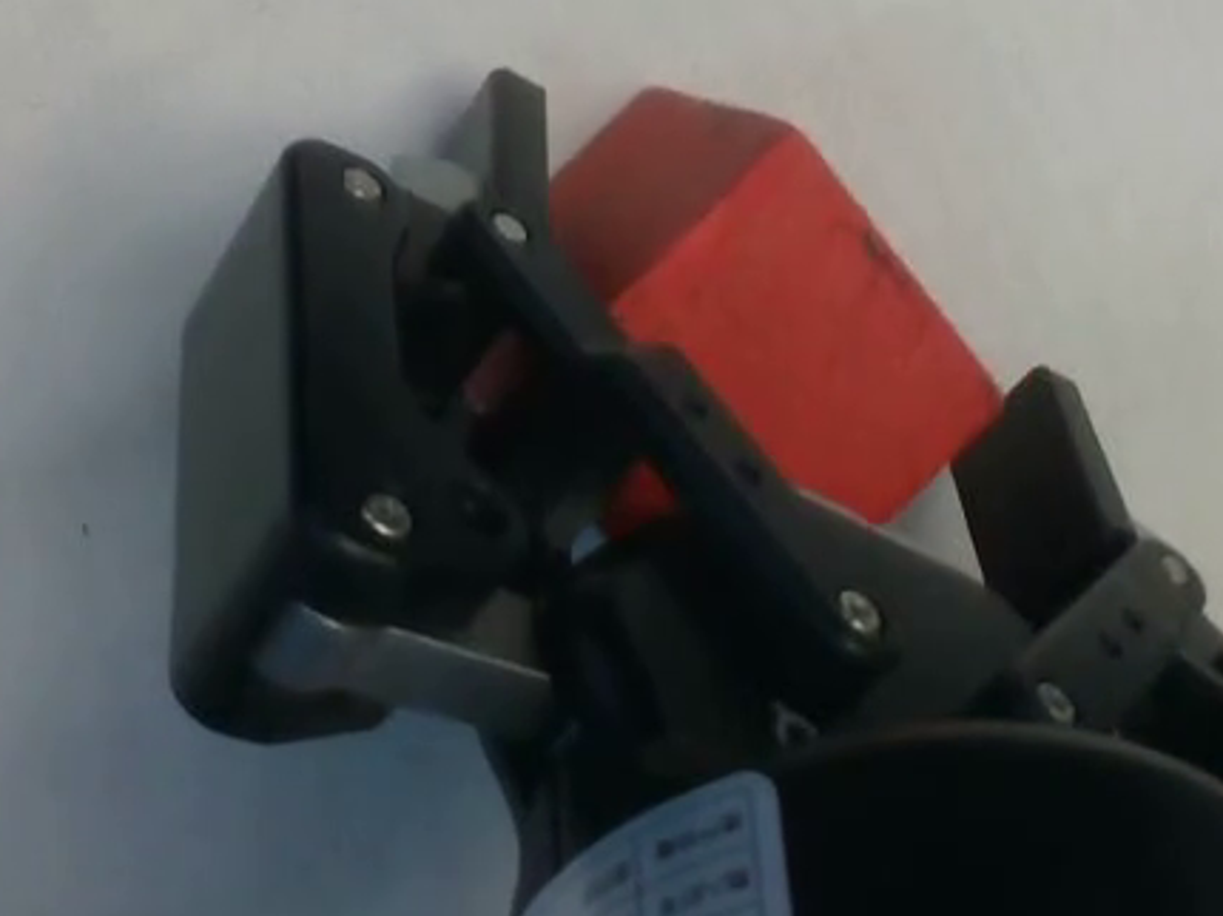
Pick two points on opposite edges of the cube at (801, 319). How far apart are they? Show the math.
Actual size ≈ 6.5 cm
Edges: (606, 124), (946, 464)
Size in pixels = sqrt((946 - 606)^2 + (464 - 124)^2) = 481 px
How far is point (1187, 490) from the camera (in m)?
0.293
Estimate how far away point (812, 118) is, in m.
0.250
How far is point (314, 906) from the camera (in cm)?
26.5
